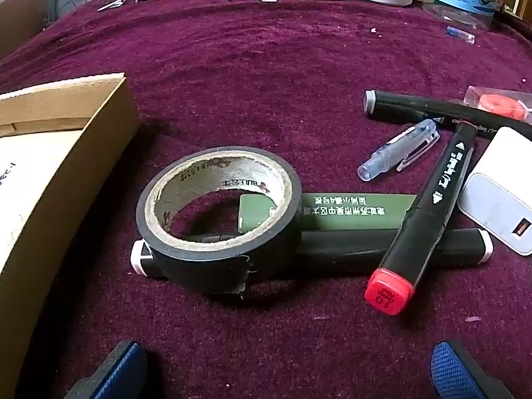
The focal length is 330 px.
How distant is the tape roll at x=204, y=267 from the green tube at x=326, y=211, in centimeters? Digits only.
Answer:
5.5
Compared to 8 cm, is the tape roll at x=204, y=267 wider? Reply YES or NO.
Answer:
NO
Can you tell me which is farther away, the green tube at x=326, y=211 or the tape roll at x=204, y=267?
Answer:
green tube
